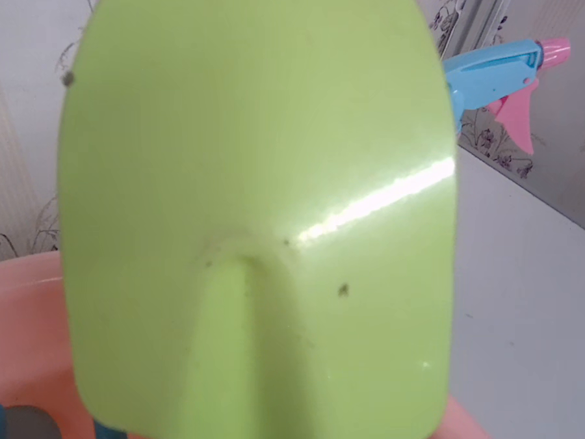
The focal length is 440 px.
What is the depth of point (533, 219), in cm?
46.6
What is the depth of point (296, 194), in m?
0.070
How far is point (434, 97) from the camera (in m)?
0.071
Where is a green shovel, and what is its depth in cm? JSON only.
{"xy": [259, 147], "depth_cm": 7.0}
